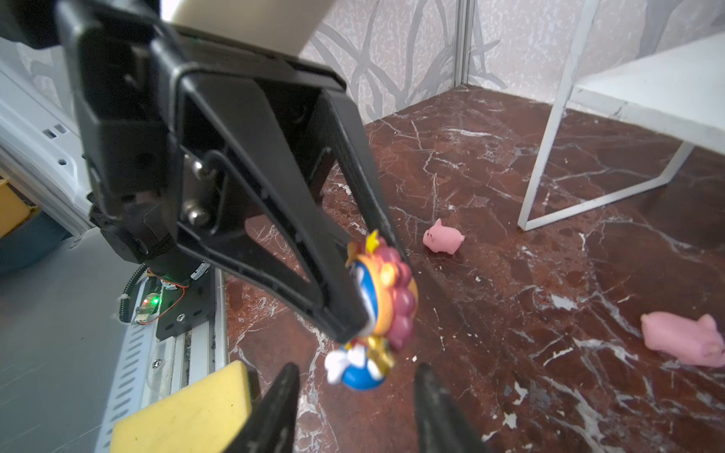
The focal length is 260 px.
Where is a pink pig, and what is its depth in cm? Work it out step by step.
Pixel: (441, 238)
Endpoints: (428, 229), (457, 248)
Apparent span = sqrt((457 - 428)^2 + (248 - 229)^2) = 35 px
Real span ≈ 4.1 cm
Depth = focal length * real span / apparent span = 260 * 4.1 / 35 = 30.5 cm
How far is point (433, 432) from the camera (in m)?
0.07
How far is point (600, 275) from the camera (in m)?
0.27
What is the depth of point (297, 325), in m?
0.30
